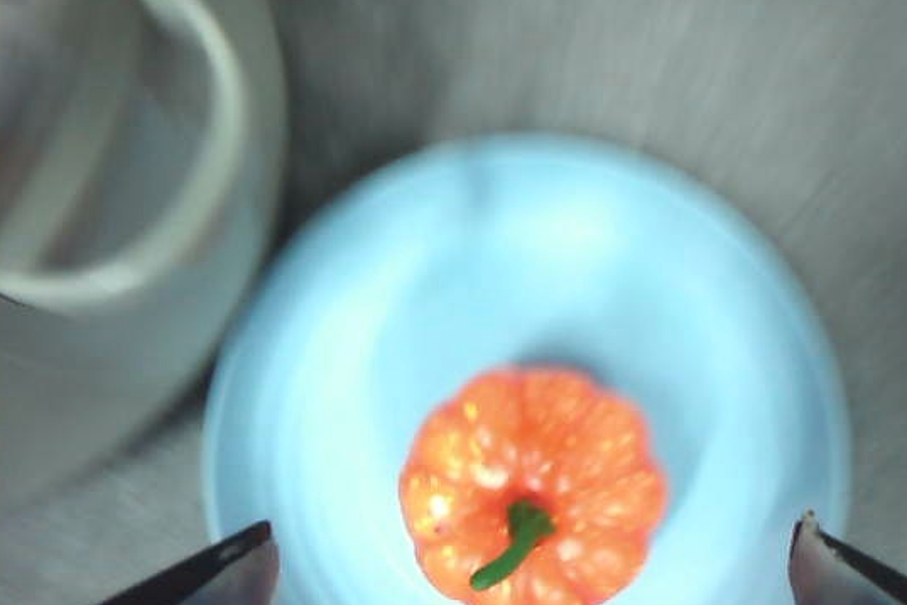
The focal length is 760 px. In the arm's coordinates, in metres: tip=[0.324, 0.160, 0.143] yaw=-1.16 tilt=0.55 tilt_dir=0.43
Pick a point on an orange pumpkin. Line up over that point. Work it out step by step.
Orange pumpkin: pixel (534, 495)
Spot straight below the gripper: (534, 539)
Gap right in the picture ≈ 0.001 m
Gap up in the picture ≈ 0.012 m
Picture right, in the arm's axes = (cos(yaw), sin(yaw)) = (cos(-1.16), sin(-1.16)) = (0.399, -0.917)
Picture up, in the arm's axes = (-sin(yaw), cos(yaw)) = (0.917, 0.399)
Move = gap right × picture right + gap up × picture up = 0.001 × (0.399, -0.917) + 0.012 × (0.917, 0.399) = (0.011, 0.004) m
Target = tip + move = (0.324, 0.160) + (0.011, 0.004) = (0.335, 0.164) m
Length of the move = √(0.011² + 0.004²) = 0.012 m
Already lined up (within 0.02 m)? 0.012 < 0.02, so yes
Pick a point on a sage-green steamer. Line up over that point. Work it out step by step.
Sage-green steamer: pixel (85, 193)
Spot straight below the gripper: (534, 539)
Gap right in the picture ≈ -0.093 m
Gap up in the picture ≈ 0.070 m
Picture right, in the arm's axes = (cos(yaw), sin(yaw)) = (cos(-1.16), sin(-1.16)) = (0.399, -0.917)
Picture up, in the arm's axes = (-sin(yaw), cos(yaw)) = (0.917, 0.399)
Move = gap right × picture right + gap up × picture up = -0.093 × (0.399, -0.917) + 0.070 × (0.917, 0.399) = (0.027, 0.113) m
Target = tip + move = (0.324, 0.160) + (0.027, 0.113) = (0.351, 0.273) m
Length of the move = √(0.027² + 0.113²) = 0.116 m
Already lined up (within 0.02 m)? 0.116 ≥ 0.02, so no
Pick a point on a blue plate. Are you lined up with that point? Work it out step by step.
Blue plate: pixel (369, 294)
Spot straight below the gripper: (534, 539)
Gap right in the picture ≈ -0.058 m
Gap up in the picture ≈ 0.082 m
Picture right, in the arm's axes = (cos(yaw), sin(yaw)) = (cos(-1.16), sin(-1.16)) = (0.399, -0.917)
Picture up, in the arm's axes = (-sin(yaw), cos(yaw)) = (0.917, 0.399)
Move = gap right × picture right + gap up × picture up = -0.058 × (0.399, -0.917) + 0.082 × (0.917, 0.399) = (0.052, 0.086) m
Target = tip + move = (0.324, 0.160) + (0.052, 0.086) = (0.376, 0.246) m
Length of the move = √(0.052² + 0.086²) = 0.100 m
Lined up (within 0.02 m)? 0.100 ≥ 0.02, so no
